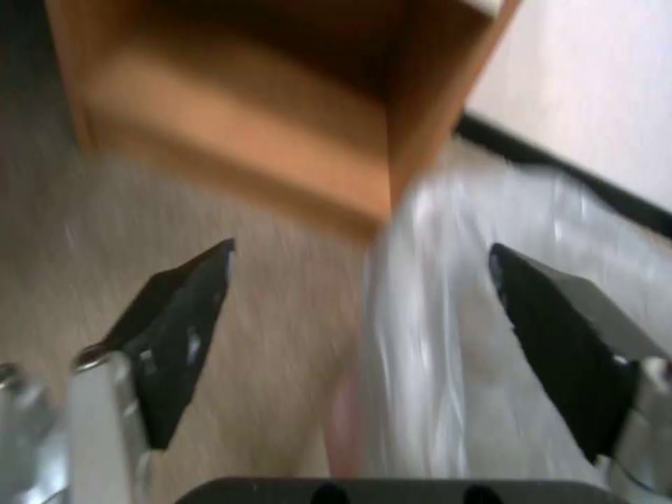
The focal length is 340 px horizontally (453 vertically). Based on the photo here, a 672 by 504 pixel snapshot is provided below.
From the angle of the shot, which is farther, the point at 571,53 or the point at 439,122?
the point at 571,53

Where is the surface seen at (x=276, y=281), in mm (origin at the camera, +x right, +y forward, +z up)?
(-74, 426, -29)

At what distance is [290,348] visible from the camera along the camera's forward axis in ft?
1.299

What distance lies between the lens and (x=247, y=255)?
42.8 centimetres

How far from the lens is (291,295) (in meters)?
0.425

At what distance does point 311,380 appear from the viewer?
1.276 ft

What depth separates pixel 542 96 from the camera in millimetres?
674

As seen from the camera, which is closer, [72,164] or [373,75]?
[72,164]

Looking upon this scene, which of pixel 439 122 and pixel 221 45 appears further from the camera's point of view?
pixel 221 45

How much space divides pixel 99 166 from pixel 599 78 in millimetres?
838

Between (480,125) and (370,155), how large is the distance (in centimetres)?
35.2

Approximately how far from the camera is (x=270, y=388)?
1.211 ft

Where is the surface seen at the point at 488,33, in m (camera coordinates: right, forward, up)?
(0.133, 0.297, 0.141)

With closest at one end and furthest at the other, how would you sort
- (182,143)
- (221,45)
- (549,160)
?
(182,143) < (221,45) < (549,160)

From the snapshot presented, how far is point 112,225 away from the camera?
0.385 meters

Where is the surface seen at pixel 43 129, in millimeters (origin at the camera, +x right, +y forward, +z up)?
(-350, 404, 107)

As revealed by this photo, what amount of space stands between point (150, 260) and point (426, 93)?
13.68 inches

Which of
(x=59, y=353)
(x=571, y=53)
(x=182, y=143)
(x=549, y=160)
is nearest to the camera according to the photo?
(x=59, y=353)

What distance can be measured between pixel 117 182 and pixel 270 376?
0.841 ft

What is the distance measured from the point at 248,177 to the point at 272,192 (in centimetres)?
3.2

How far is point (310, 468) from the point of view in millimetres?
352

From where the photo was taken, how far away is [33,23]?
18.12 inches

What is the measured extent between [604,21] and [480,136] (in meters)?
0.240
